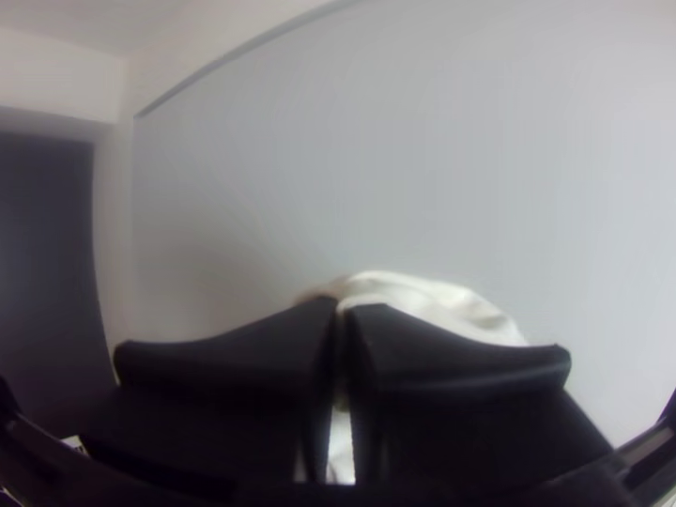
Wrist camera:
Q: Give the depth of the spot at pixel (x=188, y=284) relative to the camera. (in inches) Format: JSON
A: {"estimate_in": 36.2}
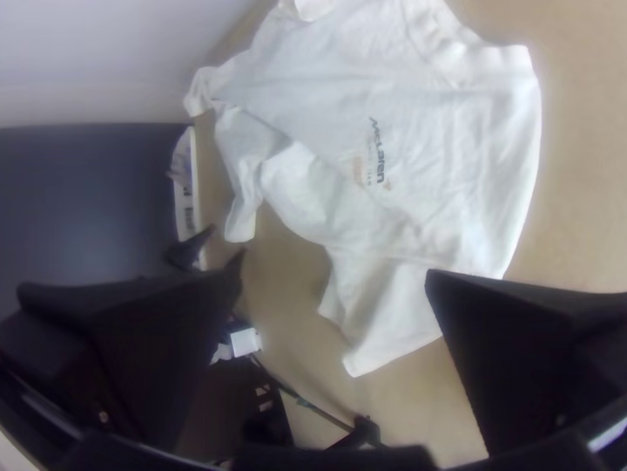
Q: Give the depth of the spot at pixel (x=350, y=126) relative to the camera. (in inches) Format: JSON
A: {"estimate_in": 11.7}
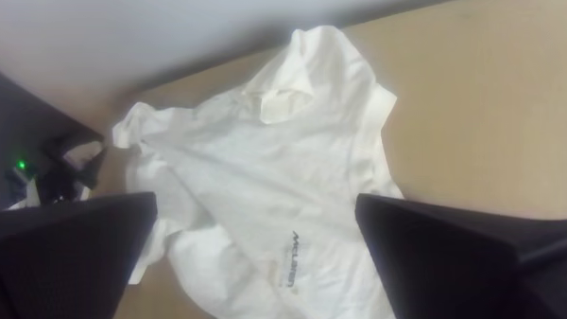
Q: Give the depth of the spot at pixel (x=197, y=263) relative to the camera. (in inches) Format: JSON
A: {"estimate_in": 16.9}
